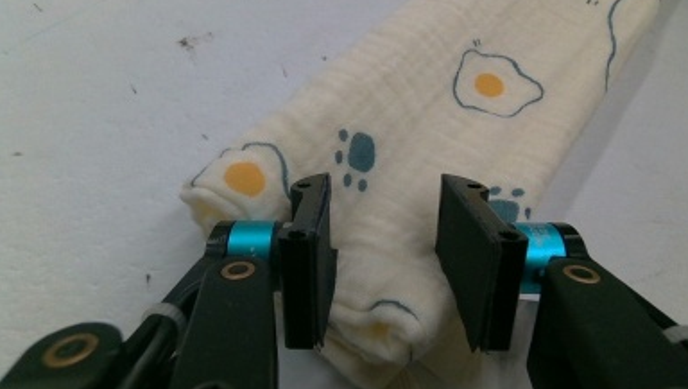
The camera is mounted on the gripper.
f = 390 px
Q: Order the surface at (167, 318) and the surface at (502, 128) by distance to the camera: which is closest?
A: The surface at (167, 318)
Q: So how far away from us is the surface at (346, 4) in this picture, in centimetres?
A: 16.5 cm
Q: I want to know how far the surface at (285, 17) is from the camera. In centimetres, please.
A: 15.8 cm
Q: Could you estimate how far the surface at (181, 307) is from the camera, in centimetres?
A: 6.9 cm
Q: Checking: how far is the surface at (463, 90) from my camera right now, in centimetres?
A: 13.5 cm
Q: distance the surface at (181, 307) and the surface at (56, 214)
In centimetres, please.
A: 7.0 cm
